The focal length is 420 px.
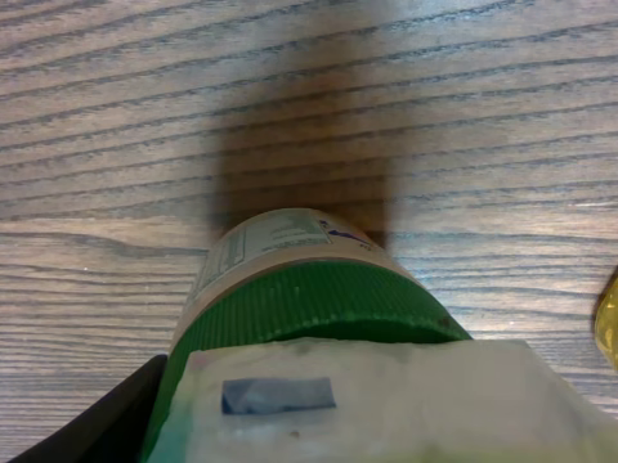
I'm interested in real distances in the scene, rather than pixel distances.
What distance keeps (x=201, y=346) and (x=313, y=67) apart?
0.287ft

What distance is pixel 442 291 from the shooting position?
0.152 m

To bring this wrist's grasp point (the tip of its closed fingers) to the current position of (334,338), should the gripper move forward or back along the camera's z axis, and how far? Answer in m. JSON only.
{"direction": "back", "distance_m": 0.024}

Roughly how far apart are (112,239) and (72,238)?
1.5cm

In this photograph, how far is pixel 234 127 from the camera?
134mm

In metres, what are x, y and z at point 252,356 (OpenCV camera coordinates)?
(-0.009, 0.020, 0.067)

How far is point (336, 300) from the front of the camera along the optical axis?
7.5 cm

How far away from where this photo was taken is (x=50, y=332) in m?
0.177

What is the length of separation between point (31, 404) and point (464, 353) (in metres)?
0.206

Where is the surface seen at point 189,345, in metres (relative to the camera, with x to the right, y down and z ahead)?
(-0.022, 0.021, 0.079)

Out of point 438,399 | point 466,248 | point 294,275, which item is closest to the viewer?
point 438,399

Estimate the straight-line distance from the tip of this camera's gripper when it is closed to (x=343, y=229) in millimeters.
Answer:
44

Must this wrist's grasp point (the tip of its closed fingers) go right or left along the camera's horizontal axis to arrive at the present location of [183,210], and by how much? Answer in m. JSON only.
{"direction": "left", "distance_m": 0.048}

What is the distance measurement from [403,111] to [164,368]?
0.097m

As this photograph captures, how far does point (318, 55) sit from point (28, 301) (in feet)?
0.483

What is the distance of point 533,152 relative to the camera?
0.129 metres

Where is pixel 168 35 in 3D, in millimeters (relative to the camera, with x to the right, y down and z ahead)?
(-41, -58, 125)

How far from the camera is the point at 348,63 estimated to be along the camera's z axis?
123mm

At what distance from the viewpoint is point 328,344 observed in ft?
0.229

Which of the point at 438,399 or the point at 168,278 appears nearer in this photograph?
the point at 438,399

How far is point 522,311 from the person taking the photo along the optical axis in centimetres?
15.3

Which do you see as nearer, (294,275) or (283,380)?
(283,380)

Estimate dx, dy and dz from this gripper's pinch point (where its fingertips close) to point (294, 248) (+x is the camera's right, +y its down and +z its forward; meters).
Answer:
(-0.007, -0.030, 0.002)

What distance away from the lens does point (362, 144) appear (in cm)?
13.3

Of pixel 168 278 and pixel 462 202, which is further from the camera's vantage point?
pixel 168 278

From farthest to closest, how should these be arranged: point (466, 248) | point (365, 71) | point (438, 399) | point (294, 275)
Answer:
1. point (466, 248)
2. point (365, 71)
3. point (294, 275)
4. point (438, 399)
